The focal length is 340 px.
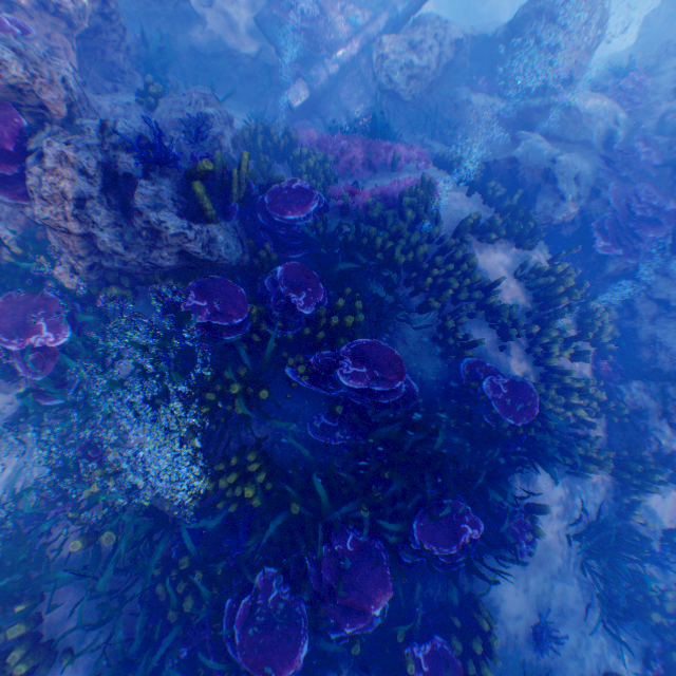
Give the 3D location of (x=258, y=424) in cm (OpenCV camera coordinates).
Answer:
(-125, 135, 529)

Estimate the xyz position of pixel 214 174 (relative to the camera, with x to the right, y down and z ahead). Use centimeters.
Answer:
(-188, -250, 517)

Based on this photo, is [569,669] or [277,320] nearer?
[277,320]

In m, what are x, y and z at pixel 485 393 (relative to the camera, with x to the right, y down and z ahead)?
(2.55, 0.96, 5.84)

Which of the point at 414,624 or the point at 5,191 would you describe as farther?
the point at 414,624

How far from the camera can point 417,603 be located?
18.3 feet

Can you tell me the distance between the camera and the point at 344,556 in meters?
4.61

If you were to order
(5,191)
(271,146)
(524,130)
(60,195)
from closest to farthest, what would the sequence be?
(60,195) < (5,191) < (271,146) < (524,130)

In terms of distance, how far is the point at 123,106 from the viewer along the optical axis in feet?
23.3

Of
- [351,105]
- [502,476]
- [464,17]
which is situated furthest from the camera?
[464,17]

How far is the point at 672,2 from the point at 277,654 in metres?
24.0

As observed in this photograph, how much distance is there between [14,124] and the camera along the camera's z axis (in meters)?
4.37

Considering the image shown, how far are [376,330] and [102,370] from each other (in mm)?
4616

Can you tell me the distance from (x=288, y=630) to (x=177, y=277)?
5.19m

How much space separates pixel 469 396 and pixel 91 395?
5987mm

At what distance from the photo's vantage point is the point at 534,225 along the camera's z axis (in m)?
8.33

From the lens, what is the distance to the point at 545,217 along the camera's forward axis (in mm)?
8820

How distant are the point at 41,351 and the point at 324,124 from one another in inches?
439

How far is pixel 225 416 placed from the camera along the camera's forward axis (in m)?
4.93

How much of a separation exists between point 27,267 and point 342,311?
517 cm

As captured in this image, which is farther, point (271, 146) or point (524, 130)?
point (524, 130)

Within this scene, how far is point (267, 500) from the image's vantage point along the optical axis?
200 inches

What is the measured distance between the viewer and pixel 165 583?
4707mm
